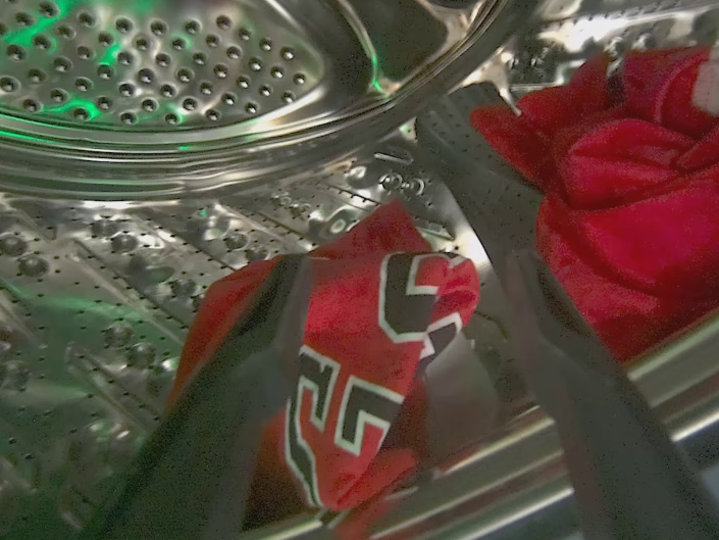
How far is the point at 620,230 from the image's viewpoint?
0.590 feet

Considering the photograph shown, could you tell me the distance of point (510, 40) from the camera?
338 millimetres

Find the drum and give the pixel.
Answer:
(74, 37)

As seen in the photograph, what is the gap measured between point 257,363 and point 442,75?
12.79 inches

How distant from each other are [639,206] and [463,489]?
0.386ft

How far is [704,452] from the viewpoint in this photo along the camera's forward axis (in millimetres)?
124

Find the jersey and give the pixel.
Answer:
[370, 342]

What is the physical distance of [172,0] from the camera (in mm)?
305

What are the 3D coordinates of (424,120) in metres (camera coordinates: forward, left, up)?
(0.347, -0.045, 0.105)

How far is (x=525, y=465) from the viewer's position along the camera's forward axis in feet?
0.48

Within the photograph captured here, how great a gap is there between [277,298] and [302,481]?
0.270 feet

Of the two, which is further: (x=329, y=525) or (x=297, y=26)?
(x=297, y=26)

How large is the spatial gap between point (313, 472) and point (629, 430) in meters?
0.11

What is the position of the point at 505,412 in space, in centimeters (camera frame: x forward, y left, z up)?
(16.3, -4.7, -4.7)

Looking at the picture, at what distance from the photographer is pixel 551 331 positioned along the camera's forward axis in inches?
3.18

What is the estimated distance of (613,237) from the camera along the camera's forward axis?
18.1cm

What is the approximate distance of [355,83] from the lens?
0.36 metres

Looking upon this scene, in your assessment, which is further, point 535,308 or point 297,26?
point 297,26
